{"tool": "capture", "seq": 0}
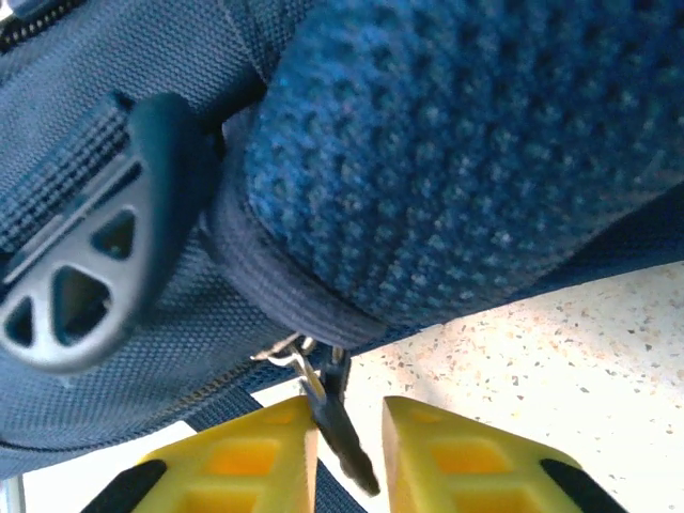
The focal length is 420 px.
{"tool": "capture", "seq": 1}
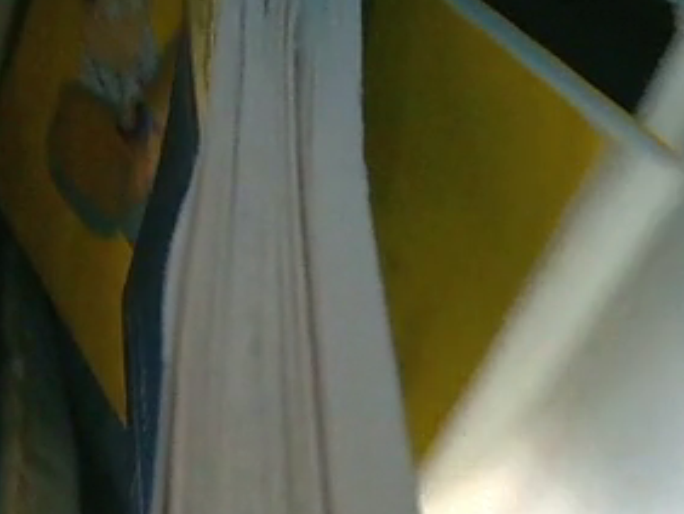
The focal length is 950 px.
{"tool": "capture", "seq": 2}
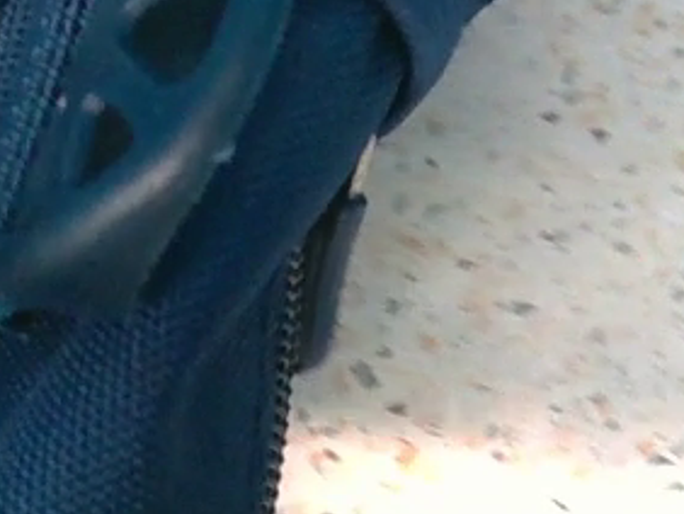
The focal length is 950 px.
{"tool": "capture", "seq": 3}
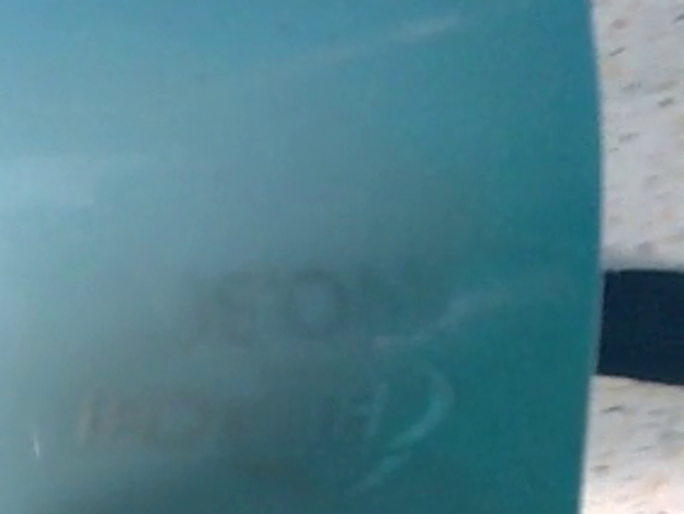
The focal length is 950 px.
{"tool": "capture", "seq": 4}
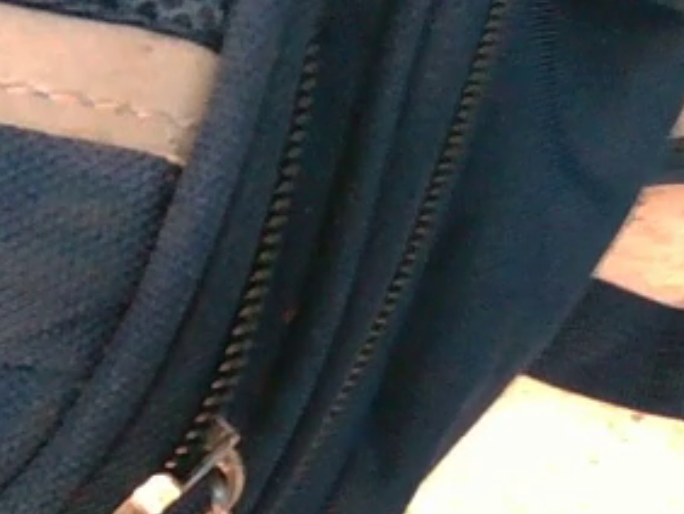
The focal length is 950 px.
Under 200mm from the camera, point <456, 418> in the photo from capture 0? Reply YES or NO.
YES.
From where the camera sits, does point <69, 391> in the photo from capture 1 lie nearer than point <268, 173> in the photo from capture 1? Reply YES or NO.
NO.
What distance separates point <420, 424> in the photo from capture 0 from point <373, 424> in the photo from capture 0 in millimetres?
The direct distance between point <420, 424> in the photo from capture 0 and point <373, 424> in the photo from capture 0 works out to 144mm.
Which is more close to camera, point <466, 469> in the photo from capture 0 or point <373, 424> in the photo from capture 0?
Looking at point <466, 469> in the photo from capture 0 and point <373, 424> in the photo from capture 0, the camera sits closer to point <466, 469> in the photo from capture 0.
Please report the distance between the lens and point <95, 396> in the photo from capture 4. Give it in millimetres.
The scene depth at point <95, 396> in the photo from capture 4 is 81mm.
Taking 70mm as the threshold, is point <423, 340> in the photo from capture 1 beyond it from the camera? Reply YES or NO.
YES.
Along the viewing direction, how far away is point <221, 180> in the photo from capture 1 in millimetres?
Point <221, 180> in the photo from capture 1 appears at a camera distance of 65mm.
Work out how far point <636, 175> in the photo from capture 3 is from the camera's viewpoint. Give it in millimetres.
From the lens, point <636, 175> in the photo from capture 3 is about 223mm away.
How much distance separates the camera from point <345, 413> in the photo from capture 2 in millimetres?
The distance between the lens and point <345, 413> in the photo from capture 2 is 161mm.
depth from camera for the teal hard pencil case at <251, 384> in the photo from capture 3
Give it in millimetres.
The camera is separated from the teal hard pencil case at <251, 384> in the photo from capture 3 by 49mm.
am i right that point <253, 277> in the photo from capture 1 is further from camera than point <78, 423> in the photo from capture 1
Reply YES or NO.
NO.
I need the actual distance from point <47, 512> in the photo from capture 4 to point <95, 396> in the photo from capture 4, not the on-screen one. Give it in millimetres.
The direct distance between point <47, 512> in the photo from capture 4 and point <95, 396> in the photo from capture 4 works out to 12mm.
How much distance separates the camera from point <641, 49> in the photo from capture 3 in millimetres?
The image puts point <641, 49> in the photo from capture 3 at a depth of 225mm.
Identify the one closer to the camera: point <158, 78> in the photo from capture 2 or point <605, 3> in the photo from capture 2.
Measured from the camera, the closer of point <158, 78> in the photo from capture 2 and point <605, 3> in the photo from capture 2 is point <158, 78> in the photo from capture 2.
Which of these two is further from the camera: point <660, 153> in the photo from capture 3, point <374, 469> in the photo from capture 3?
Comparing point <374, 469> in the photo from capture 3 and point <660, 153> in the photo from capture 3, the more distant object is point <660, 153> in the photo from capture 3.
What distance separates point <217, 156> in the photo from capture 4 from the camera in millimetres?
The z-distance from the camera to point <217, 156> in the photo from capture 4 is 79mm.
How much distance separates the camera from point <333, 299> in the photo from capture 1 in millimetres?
In camera coordinates, point <333, 299> in the photo from capture 1 has a depth of 61mm.
